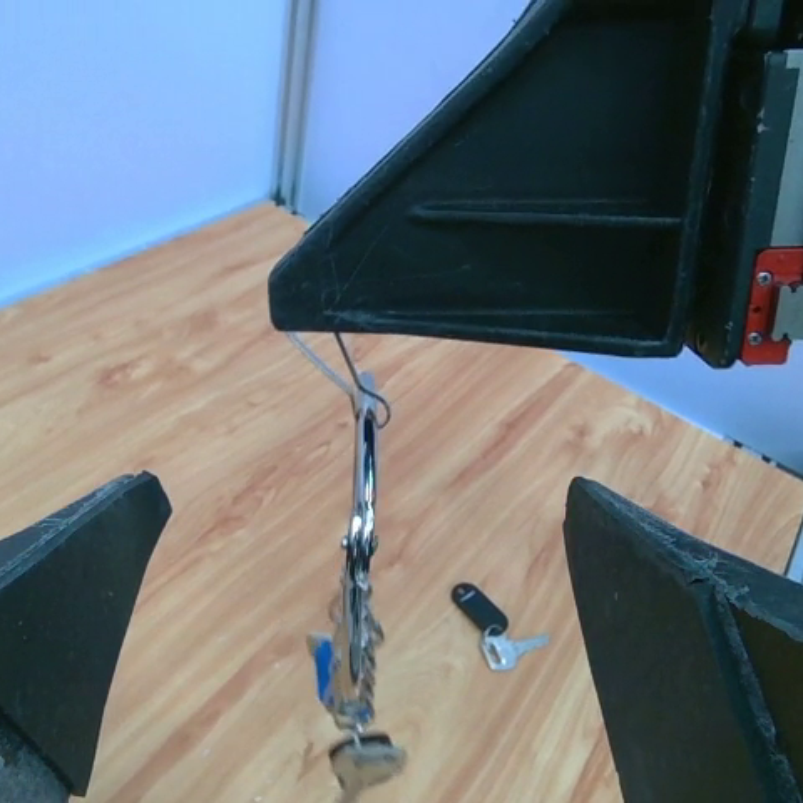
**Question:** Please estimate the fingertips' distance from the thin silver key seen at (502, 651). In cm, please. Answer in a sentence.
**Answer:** From the end effector fingertips to the thin silver key seen at (502, 651) it is 39.1 cm.

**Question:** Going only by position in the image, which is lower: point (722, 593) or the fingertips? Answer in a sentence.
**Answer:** Point (722, 593) is lower in the image.

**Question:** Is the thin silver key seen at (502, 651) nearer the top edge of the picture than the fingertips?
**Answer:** No.

